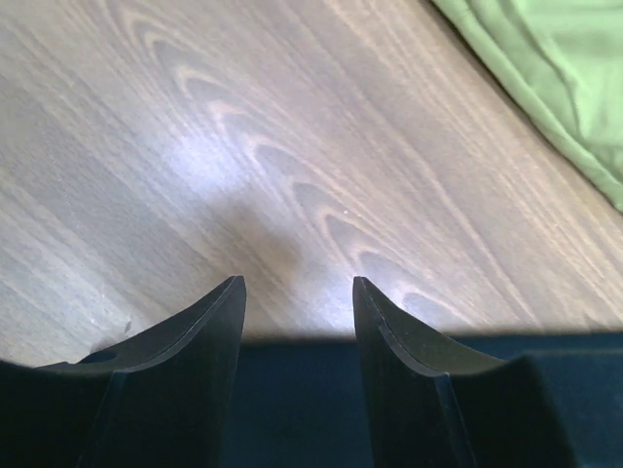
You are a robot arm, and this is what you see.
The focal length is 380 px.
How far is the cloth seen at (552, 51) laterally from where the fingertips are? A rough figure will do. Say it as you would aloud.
Right: thirteen centimetres
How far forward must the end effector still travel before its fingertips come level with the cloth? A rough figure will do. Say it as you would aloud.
Eleven centimetres
